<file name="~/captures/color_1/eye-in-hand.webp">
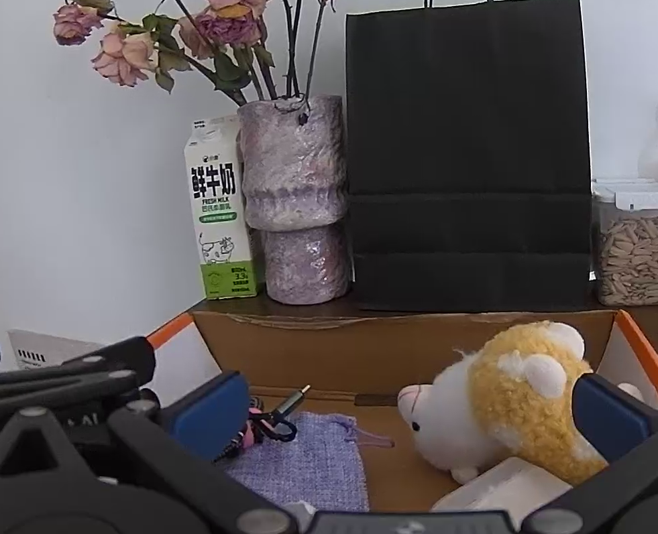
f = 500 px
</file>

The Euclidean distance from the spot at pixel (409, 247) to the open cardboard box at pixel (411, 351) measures 19.9 cm.
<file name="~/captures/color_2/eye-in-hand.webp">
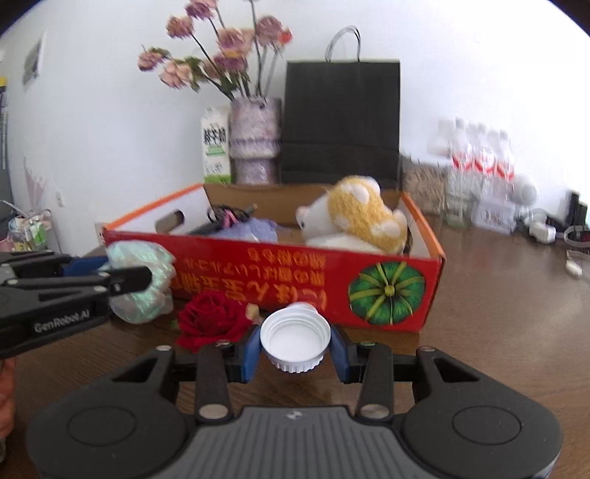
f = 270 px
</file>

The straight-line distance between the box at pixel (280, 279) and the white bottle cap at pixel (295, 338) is 8.4 cm.
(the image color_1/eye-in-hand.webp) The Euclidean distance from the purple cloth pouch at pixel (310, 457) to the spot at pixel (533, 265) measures 32.8 cm.
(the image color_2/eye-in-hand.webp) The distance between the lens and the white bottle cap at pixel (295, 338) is 13.5 cm.
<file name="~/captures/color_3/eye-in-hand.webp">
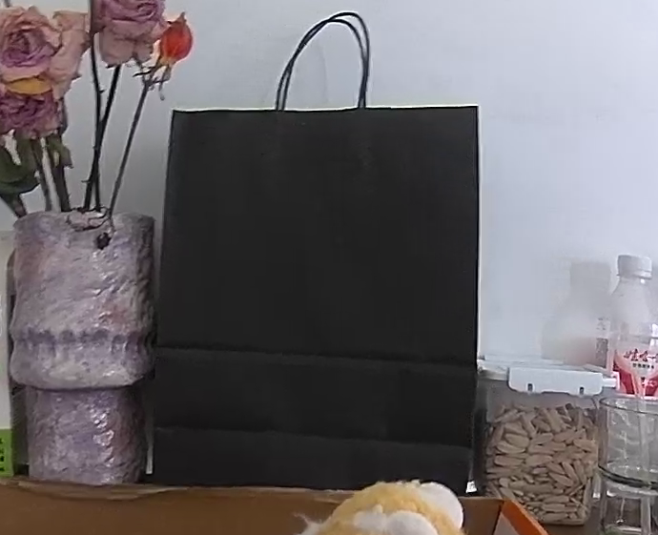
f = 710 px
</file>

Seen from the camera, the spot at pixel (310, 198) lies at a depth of 56.5 cm.
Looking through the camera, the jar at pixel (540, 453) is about 53.4 cm away.
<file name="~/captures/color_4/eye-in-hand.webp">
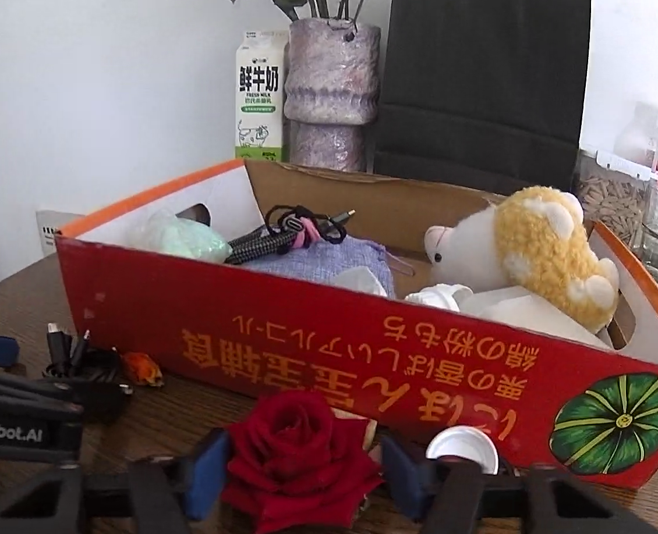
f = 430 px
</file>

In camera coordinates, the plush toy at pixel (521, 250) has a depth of 23.9 cm.
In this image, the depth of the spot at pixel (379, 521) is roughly 14.3 cm.
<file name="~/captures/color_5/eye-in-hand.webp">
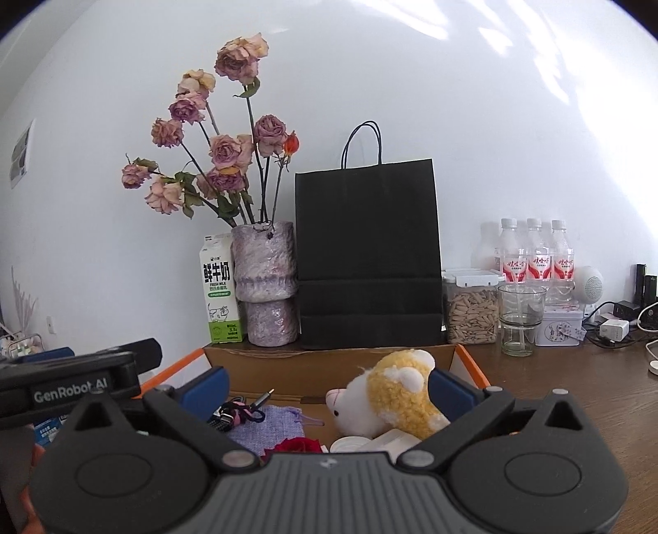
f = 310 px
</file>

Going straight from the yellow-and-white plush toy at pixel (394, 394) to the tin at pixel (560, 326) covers 41.2 cm.
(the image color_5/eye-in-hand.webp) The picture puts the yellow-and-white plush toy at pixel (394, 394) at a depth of 22.6 cm.
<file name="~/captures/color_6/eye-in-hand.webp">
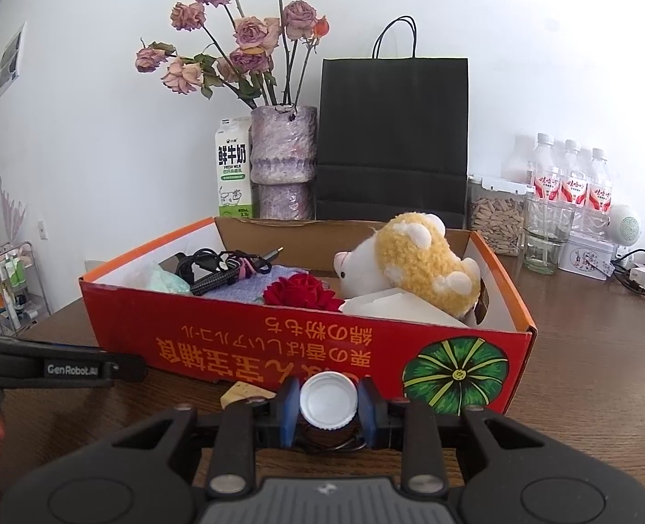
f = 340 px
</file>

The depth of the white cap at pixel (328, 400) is 11.4 cm.
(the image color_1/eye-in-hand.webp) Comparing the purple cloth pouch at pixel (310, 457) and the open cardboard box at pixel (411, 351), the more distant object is the open cardboard box.
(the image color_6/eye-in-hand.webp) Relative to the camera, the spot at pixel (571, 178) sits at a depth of 48.6 cm.
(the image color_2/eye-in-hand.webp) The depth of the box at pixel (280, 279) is 21.4 cm.
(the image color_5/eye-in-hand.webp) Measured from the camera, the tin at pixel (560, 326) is 42.6 cm away.
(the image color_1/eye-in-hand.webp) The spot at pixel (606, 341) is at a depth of 30.2 cm.
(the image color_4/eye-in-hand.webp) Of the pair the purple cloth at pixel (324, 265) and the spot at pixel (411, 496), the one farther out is the purple cloth at pixel (324, 265).
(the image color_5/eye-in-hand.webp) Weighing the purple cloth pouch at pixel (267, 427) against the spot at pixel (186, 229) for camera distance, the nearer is the purple cloth pouch at pixel (267, 427).
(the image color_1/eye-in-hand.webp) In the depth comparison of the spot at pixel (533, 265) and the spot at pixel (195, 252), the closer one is the spot at pixel (533, 265).
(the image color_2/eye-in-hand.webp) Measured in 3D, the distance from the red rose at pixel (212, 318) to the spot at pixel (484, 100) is 73.5 cm.
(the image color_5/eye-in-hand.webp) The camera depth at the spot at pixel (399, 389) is 22.4 cm.
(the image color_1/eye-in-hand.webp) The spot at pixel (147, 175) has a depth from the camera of 76.9 cm.
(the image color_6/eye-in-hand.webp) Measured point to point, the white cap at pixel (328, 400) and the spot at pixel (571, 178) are 62.7 cm apart.
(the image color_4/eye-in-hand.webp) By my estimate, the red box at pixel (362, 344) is 16.5 cm from the camera.
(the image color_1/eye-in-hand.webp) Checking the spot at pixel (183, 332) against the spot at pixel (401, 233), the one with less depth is the spot at pixel (183, 332).
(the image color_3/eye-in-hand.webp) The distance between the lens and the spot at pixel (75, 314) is 55.4 cm.
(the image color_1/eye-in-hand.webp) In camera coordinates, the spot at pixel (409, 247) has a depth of 52.7 cm.
